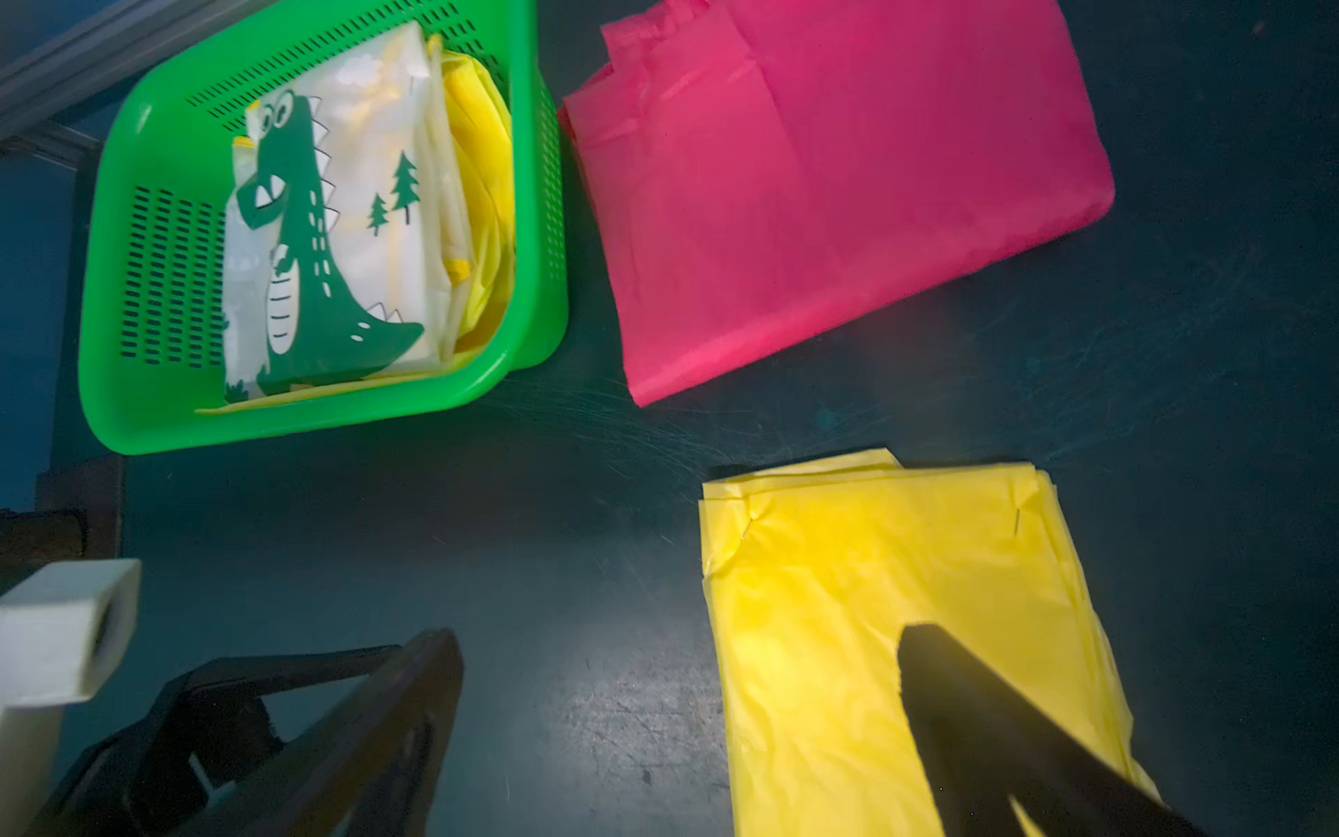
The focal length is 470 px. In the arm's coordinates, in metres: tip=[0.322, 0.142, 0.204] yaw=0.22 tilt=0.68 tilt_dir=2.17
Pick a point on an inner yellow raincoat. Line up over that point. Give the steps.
Inner yellow raincoat: pixel (482, 217)
Where the gripper would land: (763, 553)
Offset right in the picture ≈ -0.188 m
Offset up in the picture ≈ 0.210 m
Picture right, in the arm's axes = (cos(yaw), sin(yaw)) = (cos(0.22), sin(0.22)) = (0.976, 0.218)
Picture up, in the arm's axes = (-sin(yaw), cos(yaw)) = (-0.218, 0.976)
Move = offset right * picture right + offset up * picture up = -0.188 * (0.976, 0.218) + 0.210 * (-0.218, 0.976) = (-0.229, 0.164) m
Goal = tip + move = (0.322, 0.142) + (-0.229, 0.164) = (0.093, 0.306) m
Length of the move = sqrt((-0.229)^2 + 0.164^2) = 0.282 m
Lined up to begin with (within 0.02 m)? 0.282 >= 0.02, so no
